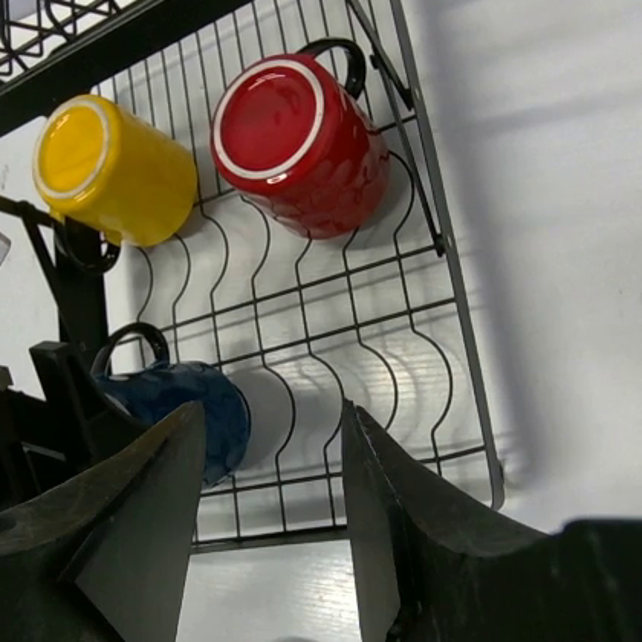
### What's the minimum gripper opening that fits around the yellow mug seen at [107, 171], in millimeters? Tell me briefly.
The yellow mug seen at [107, 171]: about 80 millimeters.

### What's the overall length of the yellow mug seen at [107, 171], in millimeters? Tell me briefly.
It's about 114 millimeters long.

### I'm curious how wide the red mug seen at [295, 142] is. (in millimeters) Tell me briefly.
95 millimeters, roughly.

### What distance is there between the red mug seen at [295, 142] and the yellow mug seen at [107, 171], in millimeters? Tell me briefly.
Just about 139 millimeters.

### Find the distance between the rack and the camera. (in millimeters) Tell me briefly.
Estimated at 424 millimeters.

